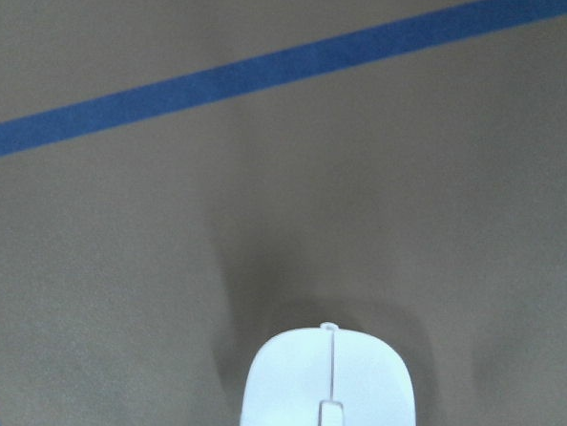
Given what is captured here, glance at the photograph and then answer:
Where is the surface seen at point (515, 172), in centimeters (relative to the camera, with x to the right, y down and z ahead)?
(7.8, -1.4, 14.9)

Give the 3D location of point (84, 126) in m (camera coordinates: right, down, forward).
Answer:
(-0.065, -0.028, 0.145)

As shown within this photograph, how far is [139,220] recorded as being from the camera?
0.15 meters

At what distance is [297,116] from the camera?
144 mm

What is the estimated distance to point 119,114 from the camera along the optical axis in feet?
0.47

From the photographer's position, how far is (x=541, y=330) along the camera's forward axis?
0.16 meters

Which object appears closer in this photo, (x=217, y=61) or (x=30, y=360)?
(x=217, y=61)

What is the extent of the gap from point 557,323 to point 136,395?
6.22 inches

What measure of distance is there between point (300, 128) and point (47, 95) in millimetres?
83

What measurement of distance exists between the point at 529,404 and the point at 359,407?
0.247ft

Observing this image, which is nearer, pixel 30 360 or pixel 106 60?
pixel 106 60

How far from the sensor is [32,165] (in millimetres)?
148

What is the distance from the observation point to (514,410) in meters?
0.17

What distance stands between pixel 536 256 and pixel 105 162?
0.497 feet

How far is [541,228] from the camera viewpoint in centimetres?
15.3

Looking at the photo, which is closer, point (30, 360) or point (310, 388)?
point (310, 388)

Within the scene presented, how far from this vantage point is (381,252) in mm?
154

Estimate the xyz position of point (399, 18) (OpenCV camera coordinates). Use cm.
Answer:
(3.6, -6.1, 13.8)

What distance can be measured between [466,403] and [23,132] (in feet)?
0.61

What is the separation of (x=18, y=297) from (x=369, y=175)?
133mm

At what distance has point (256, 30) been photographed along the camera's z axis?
0.455 ft
